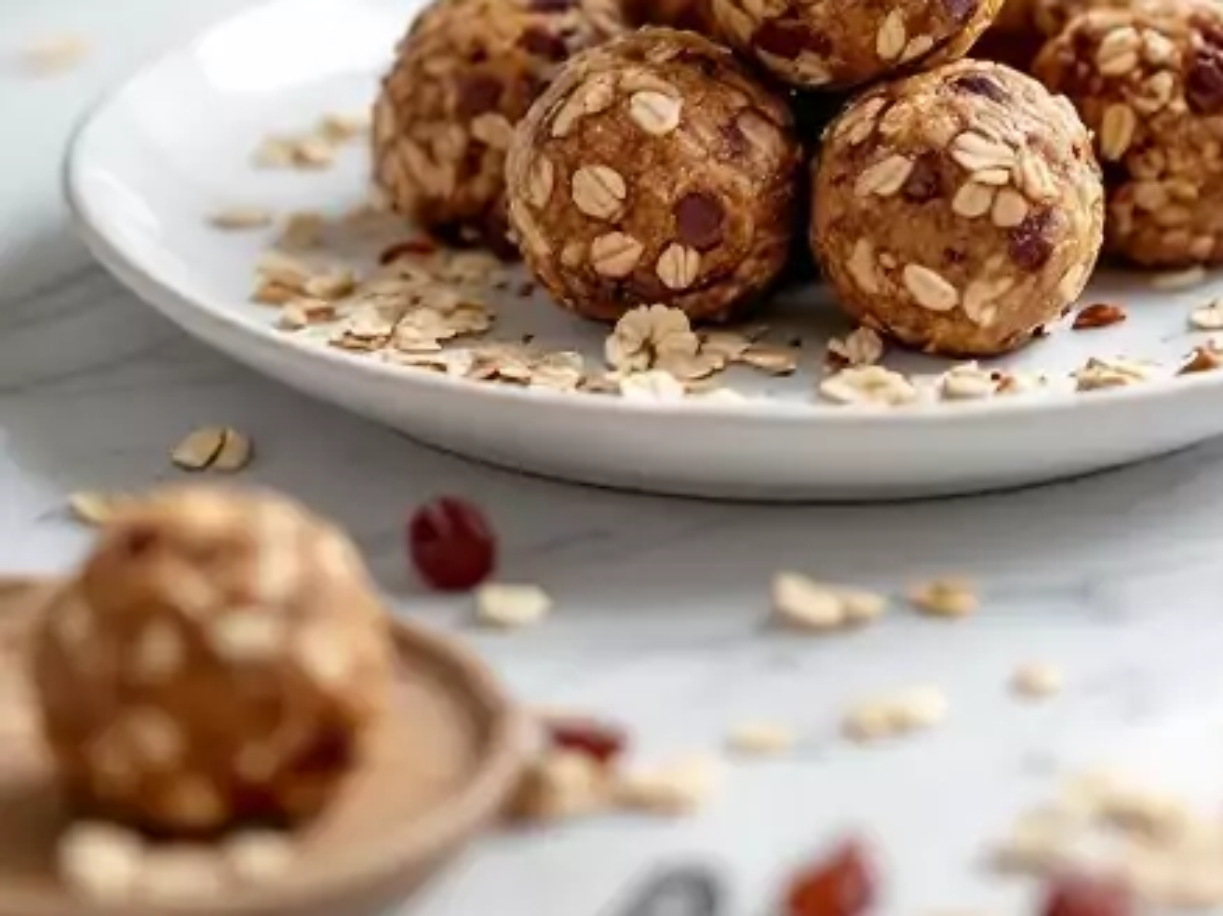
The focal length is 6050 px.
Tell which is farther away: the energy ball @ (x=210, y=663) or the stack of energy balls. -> stack of energy balls
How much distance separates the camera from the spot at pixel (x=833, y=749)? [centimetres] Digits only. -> 77
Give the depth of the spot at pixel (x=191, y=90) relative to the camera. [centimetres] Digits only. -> 95
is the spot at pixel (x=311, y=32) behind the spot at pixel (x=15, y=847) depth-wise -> yes
